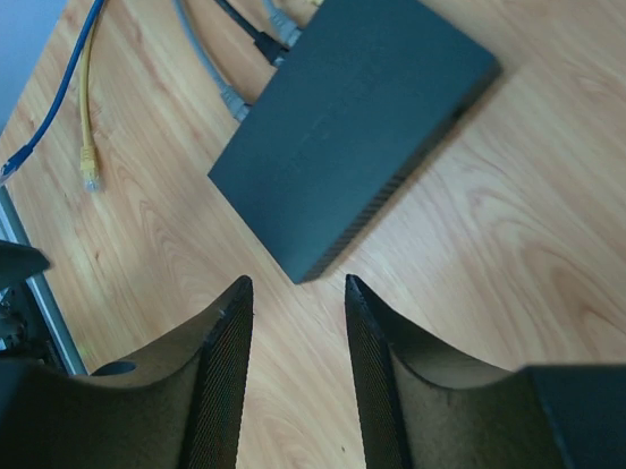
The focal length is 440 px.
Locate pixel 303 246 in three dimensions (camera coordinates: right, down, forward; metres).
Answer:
(-0.006, 0.007, 0.255)

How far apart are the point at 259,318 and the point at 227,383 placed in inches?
8.35

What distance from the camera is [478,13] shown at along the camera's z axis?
22.4 cm

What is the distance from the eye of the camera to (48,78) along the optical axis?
0.43 metres

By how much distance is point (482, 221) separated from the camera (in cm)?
22.8

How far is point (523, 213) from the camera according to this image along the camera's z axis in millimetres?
218

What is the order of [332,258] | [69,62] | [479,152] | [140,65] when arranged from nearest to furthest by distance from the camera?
[479,152] < [332,258] < [140,65] < [69,62]

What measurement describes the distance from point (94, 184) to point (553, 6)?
0.36 m

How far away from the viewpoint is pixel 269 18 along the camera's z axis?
0.27m

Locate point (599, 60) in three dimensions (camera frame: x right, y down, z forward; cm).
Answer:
(13.0, -7.9, 19.9)

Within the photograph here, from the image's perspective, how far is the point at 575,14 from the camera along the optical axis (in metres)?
0.20

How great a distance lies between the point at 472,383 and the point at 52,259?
1.553 ft

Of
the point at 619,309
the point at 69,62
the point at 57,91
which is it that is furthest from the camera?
the point at 57,91

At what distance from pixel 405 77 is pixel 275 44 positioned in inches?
3.70

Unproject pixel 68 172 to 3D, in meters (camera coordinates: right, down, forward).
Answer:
(-0.238, -0.060, 0.419)

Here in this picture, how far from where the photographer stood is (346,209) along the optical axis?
24.0 centimetres

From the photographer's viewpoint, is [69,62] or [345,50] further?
[69,62]

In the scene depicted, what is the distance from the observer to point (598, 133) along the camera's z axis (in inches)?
7.89

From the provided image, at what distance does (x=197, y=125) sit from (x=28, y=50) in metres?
0.31

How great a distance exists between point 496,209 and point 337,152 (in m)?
0.09

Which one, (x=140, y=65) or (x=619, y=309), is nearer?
(x=619, y=309)

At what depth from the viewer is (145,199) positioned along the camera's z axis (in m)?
0.36

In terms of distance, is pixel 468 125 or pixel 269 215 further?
pixel 269 215
